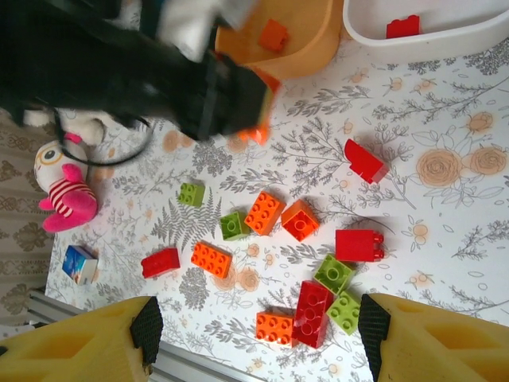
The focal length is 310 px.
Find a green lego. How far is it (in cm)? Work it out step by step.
Location: (234, 228)
Opposite edges: (230, 214), (238, 239)
Apparent size = sqrt((238 - 230)**2 + (239 - 214)**2) = 26 px
Physical size ~ 3.6 cm
Depth = focal length * physical size / apparent size = 310 * 3.6 / 26 = 42.9 cm
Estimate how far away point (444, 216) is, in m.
0.300
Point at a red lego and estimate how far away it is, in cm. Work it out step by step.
Location: (355, 244)
Opposite edges: (336, 245), (379, 245)
Apparent size = 379 - 336 = 43 px
Physical size ~ 4.2 cm
Depth = focal length * physical size / apparent size = 310 * 4.2 / 43 = 30.3 cm
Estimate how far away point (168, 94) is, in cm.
21.5
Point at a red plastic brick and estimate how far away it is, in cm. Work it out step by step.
Location: (163, 262)
Opposite edges: (156, 253), (164, 273)
Apparent size = sqrt((164 - 156)**2 + (273 - 253)**2) = 22 px
Physical size ~ 3.4 cm
Depth = focal length * physical size / apparent size = 310 * 3.4 / 22 = 47.9 cm
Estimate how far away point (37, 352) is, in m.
0.062
